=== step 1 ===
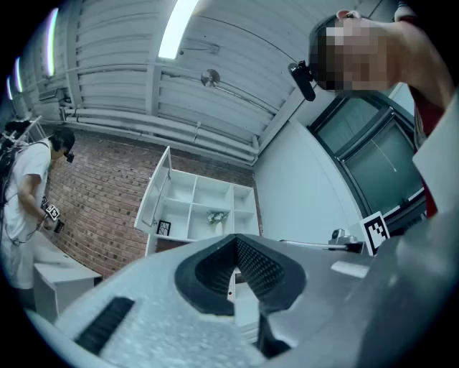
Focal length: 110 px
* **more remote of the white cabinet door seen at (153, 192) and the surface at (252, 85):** The surface at (252, 85).
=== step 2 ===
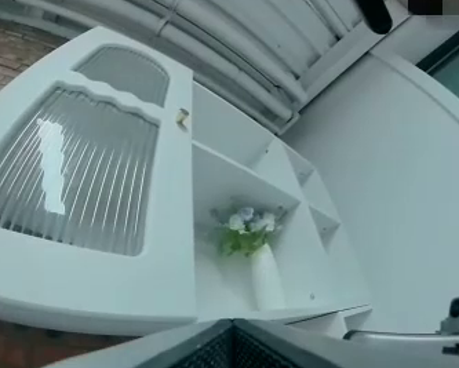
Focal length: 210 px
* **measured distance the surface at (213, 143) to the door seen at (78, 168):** 0.6 m.
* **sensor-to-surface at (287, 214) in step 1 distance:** 1.1 m.
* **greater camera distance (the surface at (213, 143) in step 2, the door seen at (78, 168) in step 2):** The surface at (213, 143) in step 2.
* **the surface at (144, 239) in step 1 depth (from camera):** 0.8 m.
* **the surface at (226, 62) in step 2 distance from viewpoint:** 1.1 m.
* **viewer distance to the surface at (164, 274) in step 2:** 0.2 m.
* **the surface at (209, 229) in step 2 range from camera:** 0.6 m.
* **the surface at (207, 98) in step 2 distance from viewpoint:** 0.7 m.
